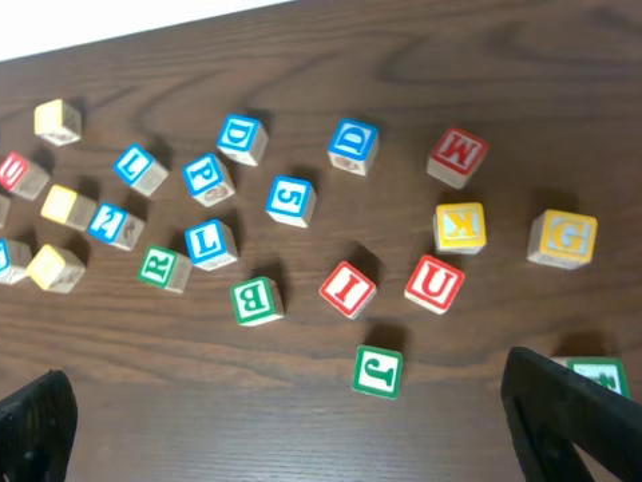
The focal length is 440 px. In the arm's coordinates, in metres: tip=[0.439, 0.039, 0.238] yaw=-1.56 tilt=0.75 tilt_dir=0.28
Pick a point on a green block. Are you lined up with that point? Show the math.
Green block: pixel (379, 362)
Where the gripper would land if lowered straight down: (354, 379)
Offset right in the picture ≈ 0.016 m
Offset up in the picture ≈ 0.011 m
Picture right, in the arm's axes = (cos(yaw), sin(yaw)) = (cos(-1.56), sin(-1.56)) = (0.011, -1.000)
Picture up, in the arm's axes = (-sin(yaw), cos(yaw)) = (1.000, 0.011)
Move = offset right × picture right + offset up × picture up = 0.016 × (0.011, -1.000) + 0.011 × (1.000, 0.011) = (0.011, -0.016) m
New position = tip + move = (0.439, 0.039) + (0.011, -0.016) = (0.450, 0.023) m
Length of the move = √(0.011² + (-0.016)²) = 0.019 m
Lined up (within 0.02 m)? 0.019 < 0.02, so yes
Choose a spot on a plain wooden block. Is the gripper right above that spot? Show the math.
Plain wooden block: pixel (55, 269)
Where the gripper would land if lowered straight down: (354, 379)
Offset right in the picture ≈ -0.253 m
Offset up in the picture ≈ 0.087 m
Picture right, in the arm's axes = (cos(yaw), sin(yaw)) = (cos(-1.56), sin(-1.56)) = (0.011, -1.000)
Picture up, in the arm's axes = (-sin(yaw), cos(yaw)) = (1.000, 0.011)
Move = offset right × picture right + offset up × picture up = -0.253 × (0.011, -1.000) + 0.087 × (1.000, 0.011) = (0.084, 0.254) m
New position = tip + move = (0.439, 0.039) + (0.084, 0.254) = (0.523, 0.293) m
Length of the move = √(0.084² + 0.254²) = 0.268 m
Lined up (within 0.02 m)? 0.268 ≥ 0.02, so no
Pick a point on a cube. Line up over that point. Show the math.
Cube: pixel (257, 303)
Where the gripper would land if lowered straight down: (354, 379)
Offset right in the picture ≈ -0.069 m
Offset up in the picture ≈ 0.053 m
Picture right, in the arm's axes = (cos(yaw), sin(yaw)) = (cos(-1.56), sin(-1.56)) = (0.011, -1.000)
Picture up, in the arm's axes = (-sin(yaw), cos(yaw)) = (1.000, 0.011)
Move = offset right × picture right + offset up × picture up = -0.069 × (0.011, -1.000) + 0.053 × (1.000, 0.011) = (0.052, 0.070) m
New position = tip + move = (0.439, 0.039) + (0.052, 0.070) = (0.491, 0.109) m
Length of the move = √(0.052² + 0.070²) = 0.087 m
Already lined up (within 0.02 m)? 0.087 ≥ 0.02, so no
